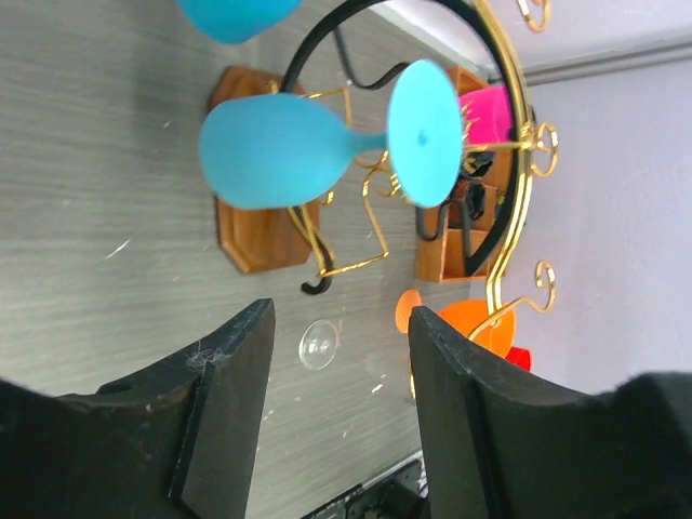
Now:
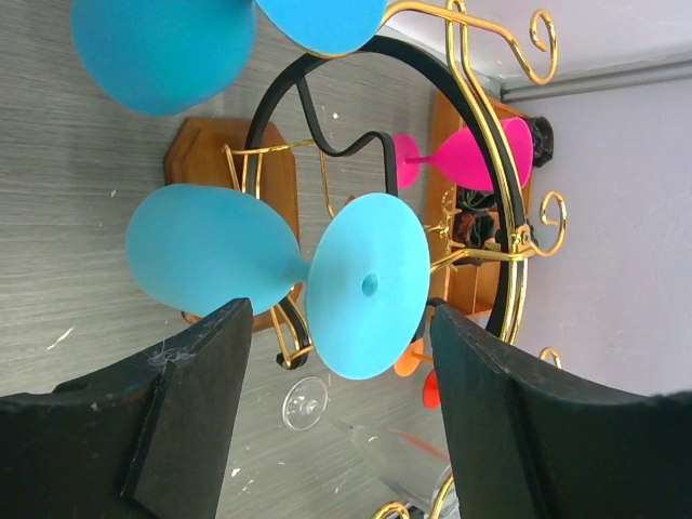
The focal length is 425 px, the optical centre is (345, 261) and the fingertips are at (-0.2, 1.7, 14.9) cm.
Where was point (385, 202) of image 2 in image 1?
[432, 73]
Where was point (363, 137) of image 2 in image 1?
[391, 71]
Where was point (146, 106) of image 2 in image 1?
[216, 26]
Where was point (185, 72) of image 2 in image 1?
out of view
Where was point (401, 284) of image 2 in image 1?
[443, 140]
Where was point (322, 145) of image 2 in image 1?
[355, 80]
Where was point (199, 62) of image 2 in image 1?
out of view
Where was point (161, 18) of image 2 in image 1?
out of view
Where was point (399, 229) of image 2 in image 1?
[443, 98]
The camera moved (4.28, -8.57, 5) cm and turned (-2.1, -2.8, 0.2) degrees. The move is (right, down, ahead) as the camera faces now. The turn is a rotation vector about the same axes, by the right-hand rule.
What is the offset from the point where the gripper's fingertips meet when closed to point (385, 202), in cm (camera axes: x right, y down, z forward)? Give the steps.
In image 1: (432, 73)
Lens distortion: small
Without the rotation = (432, 73) rotated by (2.1, 2.8, -0.2) degrees = (455, 51)
Parallax in y = 51 - 202 = -151 px
Pixels from centre = 51 - 261 = -210 px
Depth = (focal length · move down - pixels from centre · move ahead) / parallax = (425 · (-8.57) - (-210) · 5) / (-151) = (-3642.25 - (-1050)) / (-151) = -2592.25 / (-151) = 17.2 cm
Right of the camera = (x - centre x) · depth / focal length = (385 - 345) · 17.2 / 425 = 1.6 cm
Down from the camera = (y - centre y) · depth / focal length = (202 - 261) · 17.2 / 425 = -2.4 cm
From the fingertips = (right, down, depth) - fingertips = (1.6, -2.4, 17.2) - (-0.2, 1.7, 14.9) = (1.8, -4.1, 2.3) cm
Would closing now pinch that exact spot? no
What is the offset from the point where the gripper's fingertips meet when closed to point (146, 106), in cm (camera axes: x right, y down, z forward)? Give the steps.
In image 1: (216, 26)
Lens distortion: small
Without the rotation = (216, 26) rotated by (2.1, 2.8, -0.2) degrees = (235, 9)
Parallax in y = 9 - 106 = -97 px
Pixels from centre = 9 - 261 = -252 px
Depth = (focal length · move down - pixels from centre · move ahead) / parallax = (425 · (-8.57) - (-252) · 5) / (-97) = (-3642.25 - (-1260)) / (-97) = -2382.25 / (-97) = 24.6 cm
Right of the camera = (x - centre x) · depth / focal length = (146 - 345) · 24.6 / 425 = -11.5 cm
Down from the camera = (y - centre y) · depth / focal length = (106 - 261) · 24.6 / 425 = -9.0 cm
From the fingertips = (right, down, depth) - fingertips = (-11.5, -9.0, 24.6) - (-0.2, 1.7, 14.9) = (-11.3, -10.7, 9.7) cm
Would closing now pinch that exact spot? no
